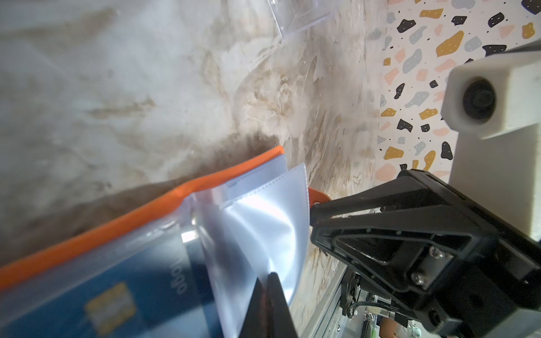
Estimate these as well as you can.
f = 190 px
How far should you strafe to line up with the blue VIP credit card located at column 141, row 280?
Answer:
Left 0.04 m.
